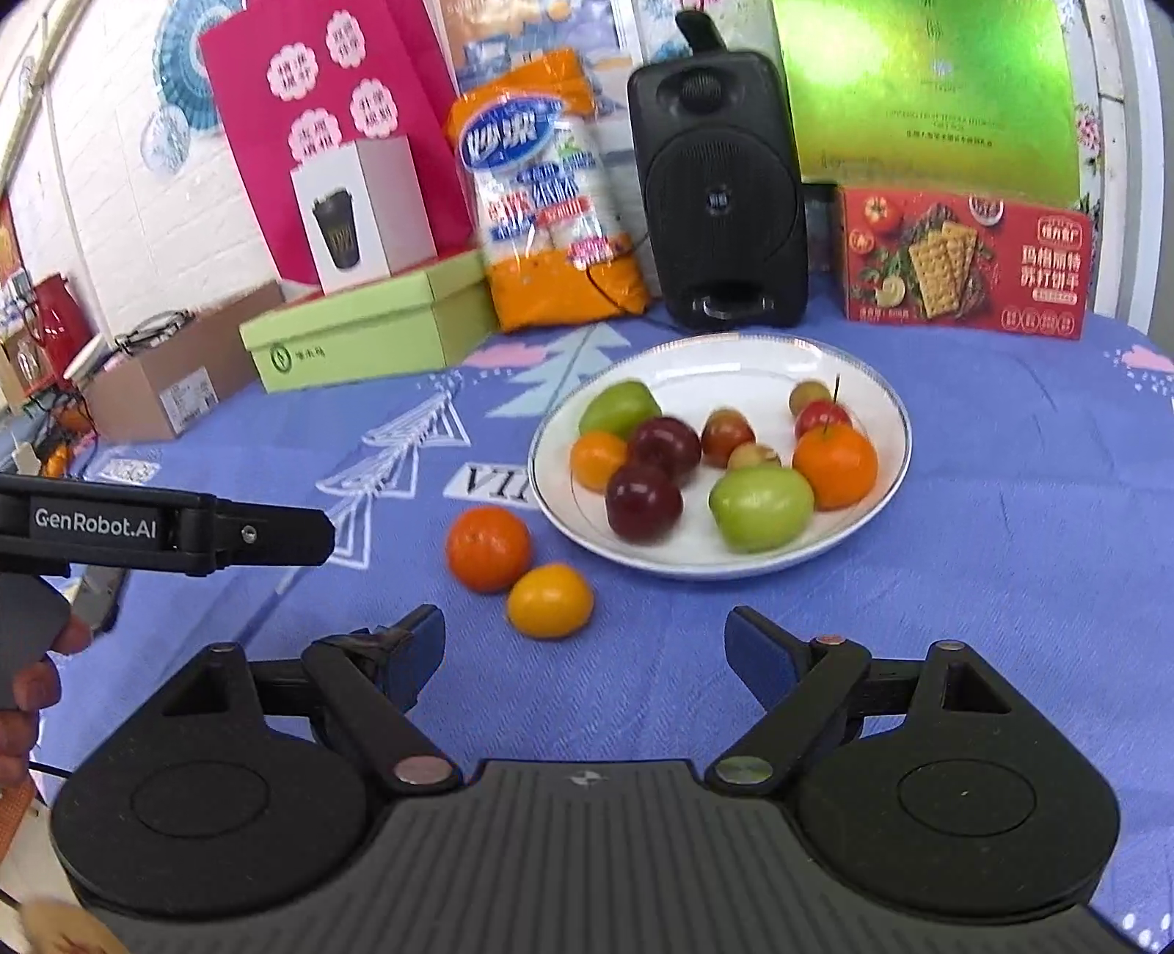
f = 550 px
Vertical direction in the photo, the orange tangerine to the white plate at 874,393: up.
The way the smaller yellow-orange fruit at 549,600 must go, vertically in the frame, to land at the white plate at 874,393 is up.
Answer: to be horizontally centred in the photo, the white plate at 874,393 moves left.
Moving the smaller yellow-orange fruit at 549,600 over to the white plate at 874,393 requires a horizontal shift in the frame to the right.
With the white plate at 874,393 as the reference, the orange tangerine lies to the left in the picture.
